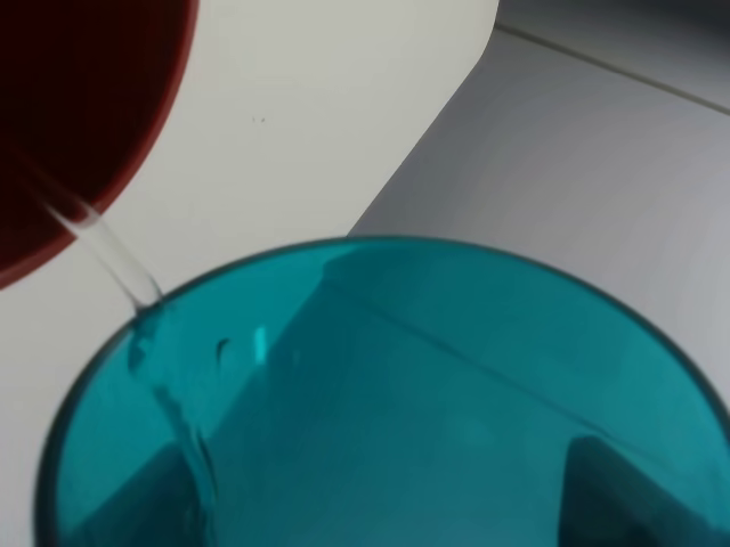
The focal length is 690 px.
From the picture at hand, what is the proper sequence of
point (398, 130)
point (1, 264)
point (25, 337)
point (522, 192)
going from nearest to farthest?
point (1, 264)
point (25, 337)
point (398, 130)
point (522, 192)

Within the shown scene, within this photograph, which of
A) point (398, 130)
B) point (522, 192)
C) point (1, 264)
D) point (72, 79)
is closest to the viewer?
point (1, 264)

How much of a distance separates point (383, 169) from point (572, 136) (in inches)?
10.67

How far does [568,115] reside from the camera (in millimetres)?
674

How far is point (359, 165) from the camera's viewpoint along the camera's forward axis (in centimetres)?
43.1

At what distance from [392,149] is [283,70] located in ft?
0.59

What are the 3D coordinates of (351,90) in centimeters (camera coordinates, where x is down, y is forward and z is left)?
(-9.8, 37.0, 0.8)

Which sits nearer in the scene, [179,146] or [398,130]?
[179,146]

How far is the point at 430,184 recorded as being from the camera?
0.64m

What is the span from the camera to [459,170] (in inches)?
25.44

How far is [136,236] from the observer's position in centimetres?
26.7

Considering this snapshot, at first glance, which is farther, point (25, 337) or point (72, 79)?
point (25, 337)

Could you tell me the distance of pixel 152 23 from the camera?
121mm

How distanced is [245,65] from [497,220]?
39.3 centimetres

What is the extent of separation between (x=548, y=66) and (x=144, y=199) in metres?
0.54

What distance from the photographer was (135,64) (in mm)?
122

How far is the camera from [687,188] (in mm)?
661

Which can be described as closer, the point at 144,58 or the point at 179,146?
the point at 144,58

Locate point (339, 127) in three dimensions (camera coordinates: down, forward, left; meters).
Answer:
(-0.081, 0.378, 0.015)

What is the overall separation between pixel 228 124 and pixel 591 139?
1.553 feet

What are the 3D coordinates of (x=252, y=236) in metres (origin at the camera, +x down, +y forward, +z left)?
(-0.020, 0.351, 0.058)

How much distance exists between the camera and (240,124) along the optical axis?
290mm

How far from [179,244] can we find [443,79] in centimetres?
27.4
